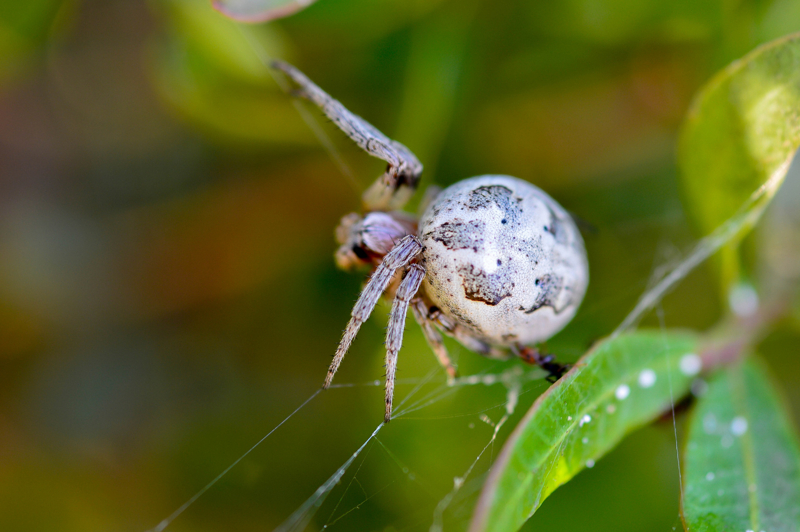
### What is the Euclidean distance between the green leaf at (584, 420) and the spider at (454, 256)? Reply in plain English.
Taking depth into account, the green leaf at (584, 420) and the spider at (454, 256) are 1.1 cm apart.

### What depth does the camera see the green leaf at (584, 420) at? Reply in plain English.
In this image, the depth of the green leaf at (584, 420) is roughly 3.2 cm.

### Guess how far the spider is from the lens. Reply in plain English.
The range from the camera to the spider is 3.5 cm.

